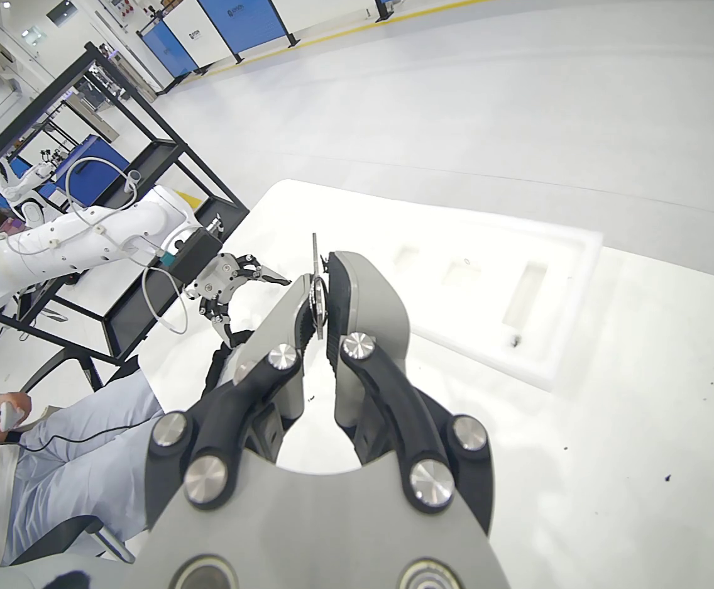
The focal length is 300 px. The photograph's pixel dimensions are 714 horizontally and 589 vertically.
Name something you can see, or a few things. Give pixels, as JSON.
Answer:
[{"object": "key", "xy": [315, 251]}]

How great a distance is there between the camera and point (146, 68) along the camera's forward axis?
414.2 centimetres

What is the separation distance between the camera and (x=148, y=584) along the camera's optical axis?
44 mm

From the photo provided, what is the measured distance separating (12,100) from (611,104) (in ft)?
23.429

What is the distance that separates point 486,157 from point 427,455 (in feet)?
4.884

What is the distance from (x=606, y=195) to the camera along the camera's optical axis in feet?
3.391

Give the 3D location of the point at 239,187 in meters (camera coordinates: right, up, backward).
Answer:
(-0.832, 0.756, -1.983)

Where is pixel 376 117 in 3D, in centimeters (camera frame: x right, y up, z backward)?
(11.6, 108.6, -175.3)

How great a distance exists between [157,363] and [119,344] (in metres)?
0.649

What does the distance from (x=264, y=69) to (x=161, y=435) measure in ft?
13.317

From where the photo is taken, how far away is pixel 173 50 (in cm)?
386.2

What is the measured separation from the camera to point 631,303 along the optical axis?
373mm

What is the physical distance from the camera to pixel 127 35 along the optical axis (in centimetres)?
379.8

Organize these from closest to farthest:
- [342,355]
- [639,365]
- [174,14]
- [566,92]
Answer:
[342,355]
[639,365]
[566,92]
[174,14]

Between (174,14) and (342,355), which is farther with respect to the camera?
(174,14)

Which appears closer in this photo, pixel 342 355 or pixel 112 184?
pixel 342 355

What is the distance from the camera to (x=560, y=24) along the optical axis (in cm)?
151.9

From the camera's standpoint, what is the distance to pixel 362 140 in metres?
1.690
